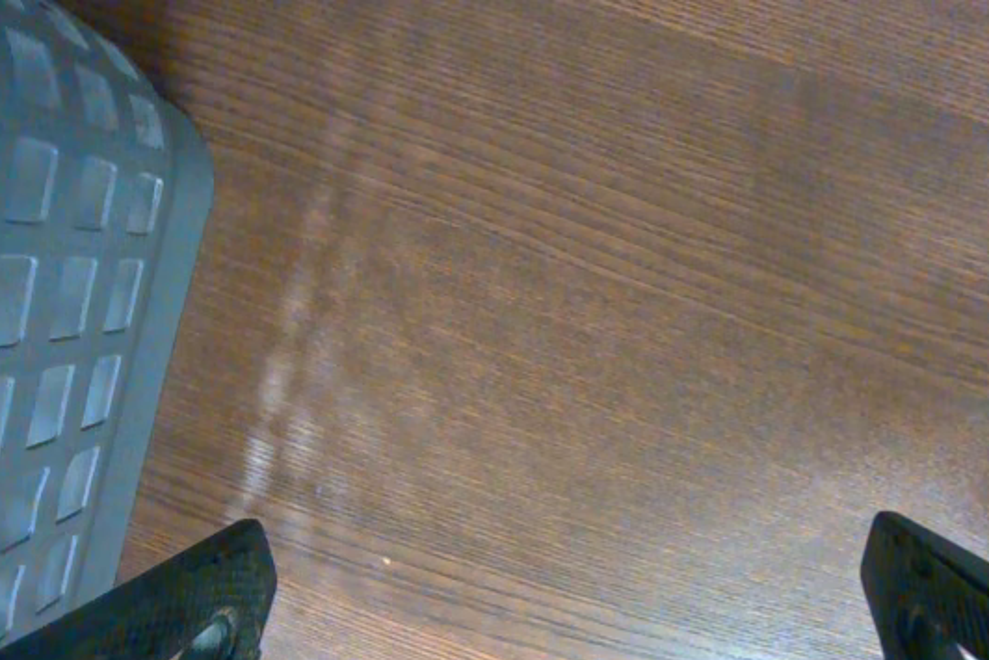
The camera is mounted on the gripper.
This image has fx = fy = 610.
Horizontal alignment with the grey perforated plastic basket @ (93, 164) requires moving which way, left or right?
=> Left
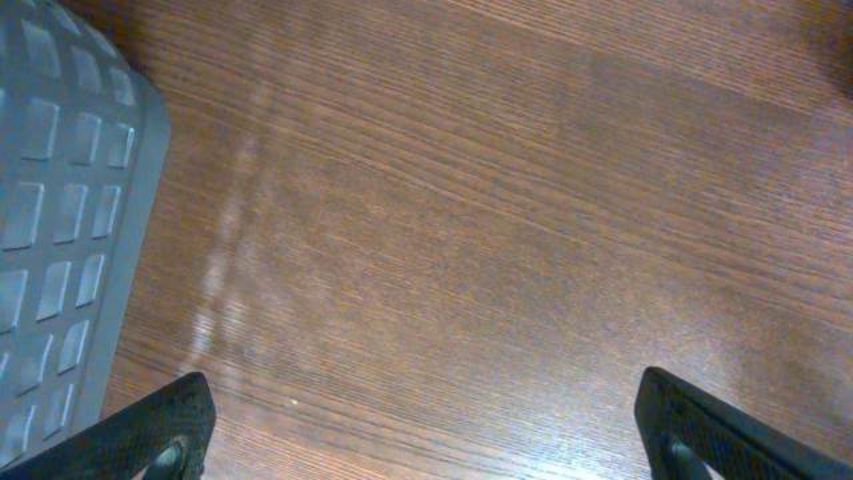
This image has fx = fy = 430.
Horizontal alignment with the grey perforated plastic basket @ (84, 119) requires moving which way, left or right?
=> Left
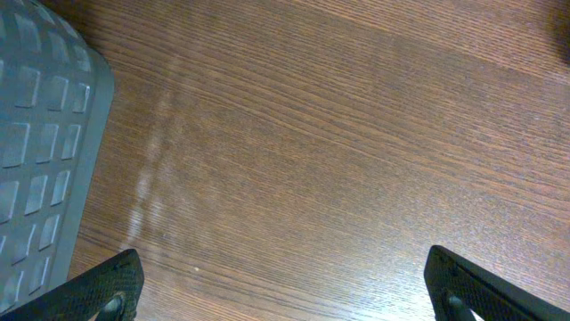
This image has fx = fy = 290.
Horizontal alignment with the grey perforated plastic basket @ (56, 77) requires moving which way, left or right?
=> Left
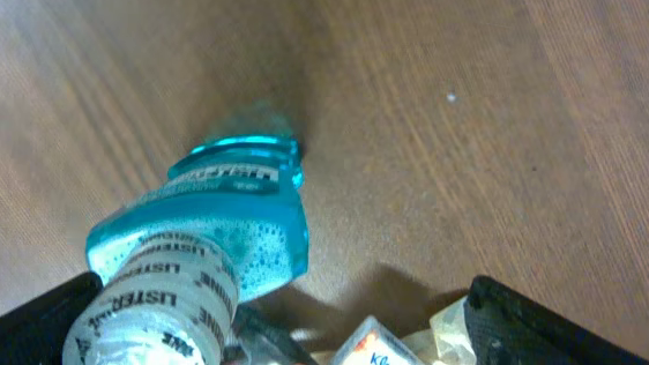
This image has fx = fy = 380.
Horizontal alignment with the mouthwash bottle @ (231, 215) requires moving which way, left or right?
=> Left
